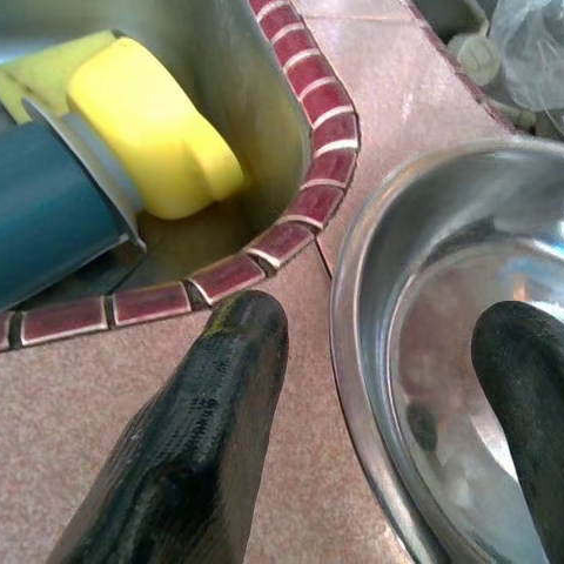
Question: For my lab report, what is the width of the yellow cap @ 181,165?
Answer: I'd say 1.9 inches.

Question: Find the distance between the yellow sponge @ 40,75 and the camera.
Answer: I'd estimate 12.8 inches.

